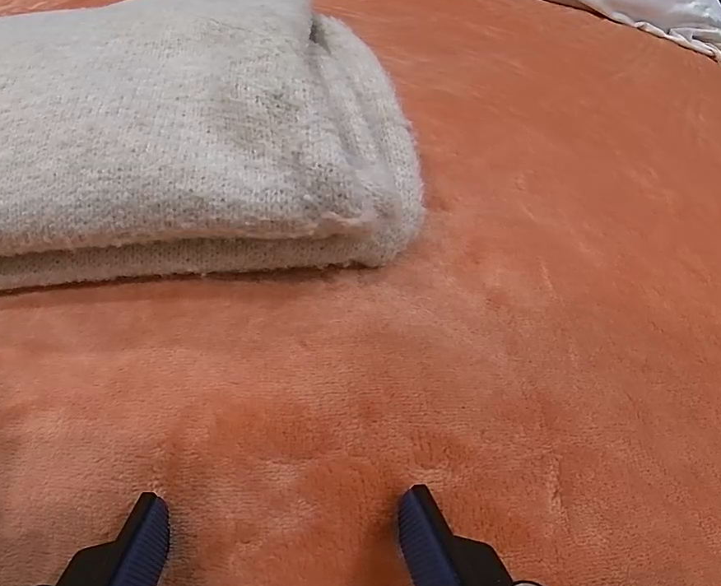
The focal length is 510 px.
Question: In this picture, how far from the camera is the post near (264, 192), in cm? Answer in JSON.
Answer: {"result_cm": null}

Question: At which pixel can you see the cream knitted garment, and how far away, in cm? Answer in JSON.
Answer: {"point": [110, 146], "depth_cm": 15.0}

Question: Give the pixel coordinates of the orange plush bedspread. Answer in JSON.
Answer: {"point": [569, 262]}

